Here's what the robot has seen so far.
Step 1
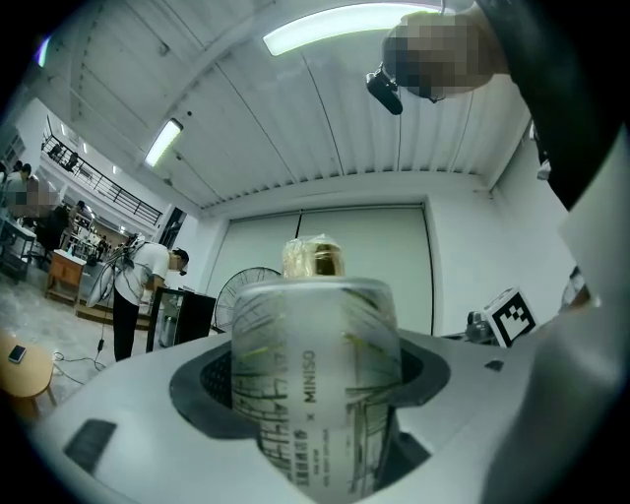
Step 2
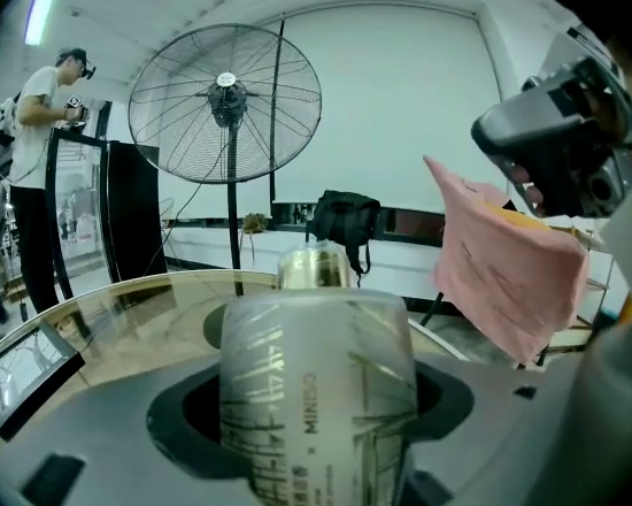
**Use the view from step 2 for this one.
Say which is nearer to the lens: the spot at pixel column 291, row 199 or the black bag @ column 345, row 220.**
black bag @ column 345, row 220

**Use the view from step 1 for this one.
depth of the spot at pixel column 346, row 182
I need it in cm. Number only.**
191

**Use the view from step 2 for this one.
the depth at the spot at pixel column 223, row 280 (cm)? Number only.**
30

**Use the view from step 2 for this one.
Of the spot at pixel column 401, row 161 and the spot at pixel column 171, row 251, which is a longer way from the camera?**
spot at pixel column 171, row 251

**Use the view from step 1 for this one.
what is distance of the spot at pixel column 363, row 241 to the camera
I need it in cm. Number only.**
182

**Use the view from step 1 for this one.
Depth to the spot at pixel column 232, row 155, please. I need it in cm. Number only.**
177

